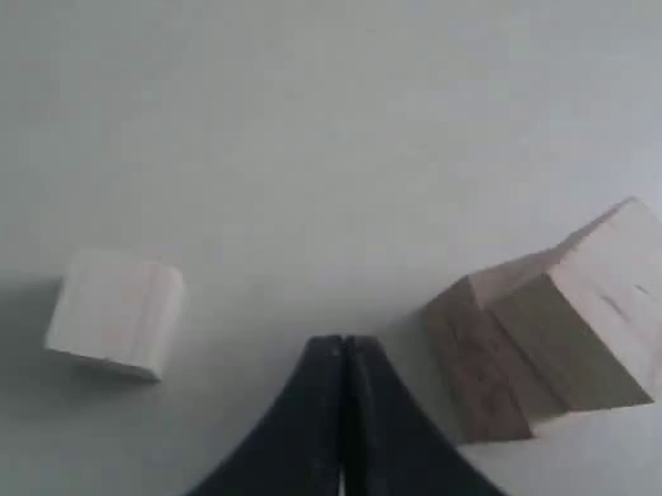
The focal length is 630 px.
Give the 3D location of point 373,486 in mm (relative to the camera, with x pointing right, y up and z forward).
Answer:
(5, -27, 73)

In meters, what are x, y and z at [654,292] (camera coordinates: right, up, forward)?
(0.132, -0.018, 0.256)

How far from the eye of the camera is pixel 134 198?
1.206 ft

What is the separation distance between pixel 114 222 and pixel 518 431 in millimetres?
242

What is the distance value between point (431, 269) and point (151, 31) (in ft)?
0.768

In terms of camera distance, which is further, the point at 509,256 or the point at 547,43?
the point at 547,43

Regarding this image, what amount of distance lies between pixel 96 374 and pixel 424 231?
204mm

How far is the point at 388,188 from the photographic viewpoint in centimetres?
39.7

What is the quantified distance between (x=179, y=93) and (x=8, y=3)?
0.118 metres

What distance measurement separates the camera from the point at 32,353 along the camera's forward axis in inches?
13.17

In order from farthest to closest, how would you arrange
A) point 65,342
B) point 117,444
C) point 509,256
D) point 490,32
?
point 490,32 > point 509,256 > point 117,444 > point 65,342

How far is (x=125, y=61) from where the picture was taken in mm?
392

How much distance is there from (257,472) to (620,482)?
352 millimetres

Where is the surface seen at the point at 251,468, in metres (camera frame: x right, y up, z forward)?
(-0.009, -0.026, 0.075)

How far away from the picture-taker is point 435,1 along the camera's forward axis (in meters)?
0.445

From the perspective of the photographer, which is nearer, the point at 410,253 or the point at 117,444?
the point at 117,444

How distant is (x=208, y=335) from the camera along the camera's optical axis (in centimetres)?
35.1

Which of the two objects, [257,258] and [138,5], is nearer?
[257,258]

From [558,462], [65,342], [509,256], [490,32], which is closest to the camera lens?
[65,342]

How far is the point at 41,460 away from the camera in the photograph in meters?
0.320

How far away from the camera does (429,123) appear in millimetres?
416

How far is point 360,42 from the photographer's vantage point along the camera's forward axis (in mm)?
425
